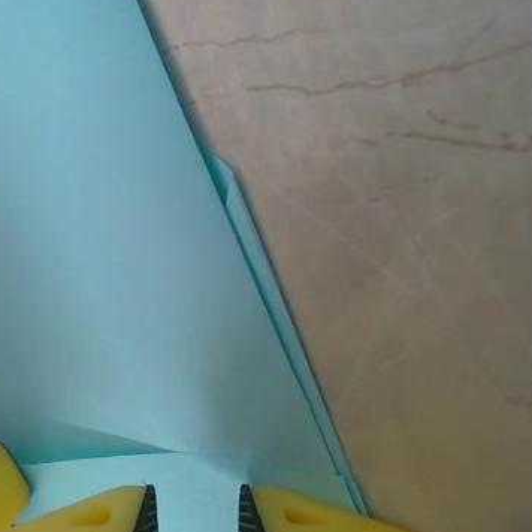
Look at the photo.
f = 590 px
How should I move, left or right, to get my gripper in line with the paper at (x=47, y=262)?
Left
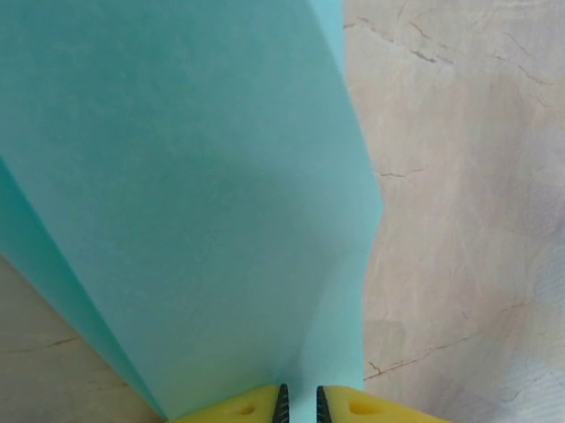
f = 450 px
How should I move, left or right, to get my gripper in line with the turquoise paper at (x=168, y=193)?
Left
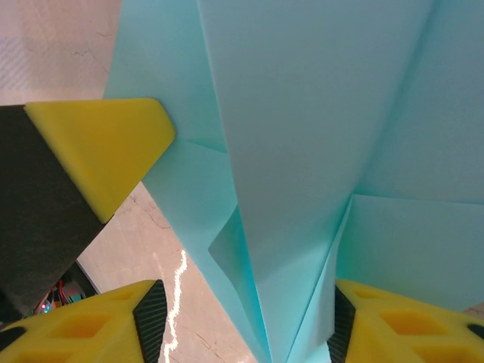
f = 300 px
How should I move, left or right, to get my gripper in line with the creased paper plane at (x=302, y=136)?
Right
